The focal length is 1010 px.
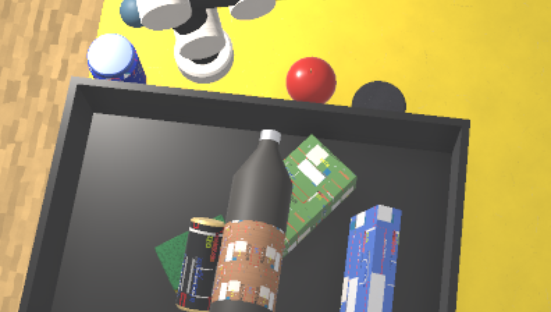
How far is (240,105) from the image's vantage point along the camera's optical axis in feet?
4.946

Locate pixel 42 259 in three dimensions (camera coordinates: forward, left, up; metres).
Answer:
(1.448, 0.337, -0.150)

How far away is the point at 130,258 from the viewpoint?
1.543 m

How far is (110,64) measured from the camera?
1.529 metres

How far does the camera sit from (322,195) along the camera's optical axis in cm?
149.9

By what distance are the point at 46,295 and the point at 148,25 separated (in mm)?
428

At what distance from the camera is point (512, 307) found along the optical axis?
58.90 inches

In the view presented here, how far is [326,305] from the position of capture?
150.6 cm

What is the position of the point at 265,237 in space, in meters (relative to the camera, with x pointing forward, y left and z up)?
(1.386, 0.015, -0.112)

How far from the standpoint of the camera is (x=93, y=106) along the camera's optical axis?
1.599 meters

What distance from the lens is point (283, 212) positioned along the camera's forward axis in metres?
1.418
